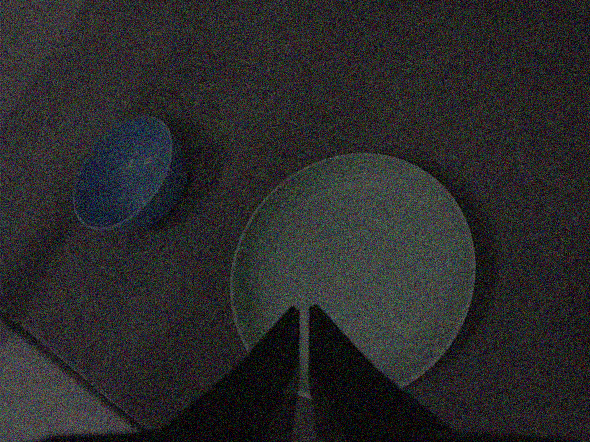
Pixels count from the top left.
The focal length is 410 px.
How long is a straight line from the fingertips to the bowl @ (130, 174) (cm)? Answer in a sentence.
The bowl @ (130, 174) lies roughly 43.3 cm from the fingertips.

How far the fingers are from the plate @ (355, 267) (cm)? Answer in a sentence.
Right now, the plate @ (355, 267) is 22.3 cm from the gripper tips.

